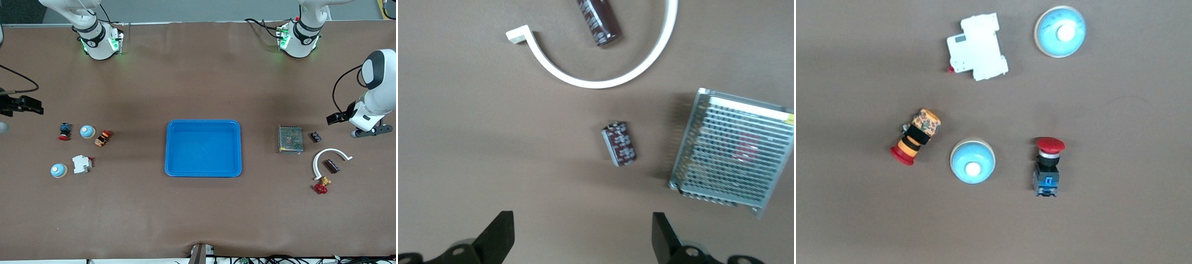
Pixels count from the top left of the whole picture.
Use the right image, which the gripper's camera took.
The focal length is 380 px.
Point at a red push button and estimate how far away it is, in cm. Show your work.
Location: (1047, 165)
Endpoints: (1046, 195), (1050, 137)
Apparent size = √((1050 − 1046)² + (195 − 137)²) = 58 px
True size ≈ 8.2 cm
Distance from the camera = focal length × true size / apparent size = 380 × 8.2 / 58 = 53.7 cm
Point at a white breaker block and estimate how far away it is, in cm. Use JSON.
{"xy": [977, 47], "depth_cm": 46.8}
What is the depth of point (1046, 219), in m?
0.580
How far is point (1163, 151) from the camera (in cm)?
54.3
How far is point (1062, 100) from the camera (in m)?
0.522
